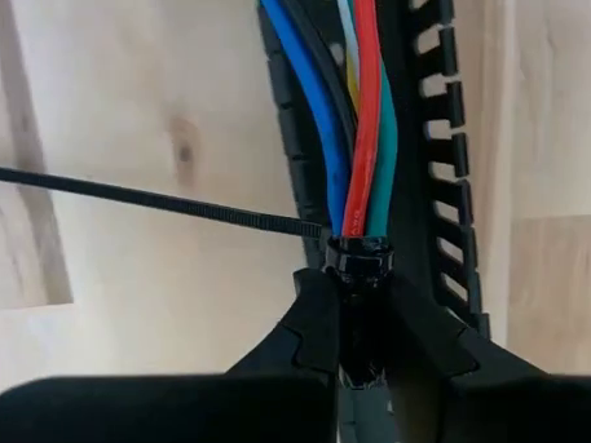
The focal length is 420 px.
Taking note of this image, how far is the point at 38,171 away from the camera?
160 mm

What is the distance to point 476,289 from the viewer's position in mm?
161

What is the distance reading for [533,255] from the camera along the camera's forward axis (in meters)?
0.170

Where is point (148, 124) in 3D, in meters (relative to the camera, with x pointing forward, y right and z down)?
(0.157, -0.053, -0.035)

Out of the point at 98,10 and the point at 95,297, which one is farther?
the point at 95,297

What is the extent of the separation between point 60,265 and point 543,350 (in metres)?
0.206

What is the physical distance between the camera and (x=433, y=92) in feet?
0.508

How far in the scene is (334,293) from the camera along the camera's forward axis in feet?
0.297

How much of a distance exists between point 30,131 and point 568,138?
206mm

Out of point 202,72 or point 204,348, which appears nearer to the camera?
point 202,72

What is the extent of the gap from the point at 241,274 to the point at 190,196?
36 millimetres

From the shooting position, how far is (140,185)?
0.529 ft

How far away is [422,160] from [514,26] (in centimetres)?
6.2

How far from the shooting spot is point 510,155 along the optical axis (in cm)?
16.2

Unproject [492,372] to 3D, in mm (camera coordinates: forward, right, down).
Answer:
(58, 28, 22)

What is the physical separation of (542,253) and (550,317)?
1.18 inches

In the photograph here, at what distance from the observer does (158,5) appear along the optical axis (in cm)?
15.0

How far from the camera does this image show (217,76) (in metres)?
0.154

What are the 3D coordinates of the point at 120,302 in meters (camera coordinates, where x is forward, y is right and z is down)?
(0.170, -0.069, 0.032)

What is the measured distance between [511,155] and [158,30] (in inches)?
5.56
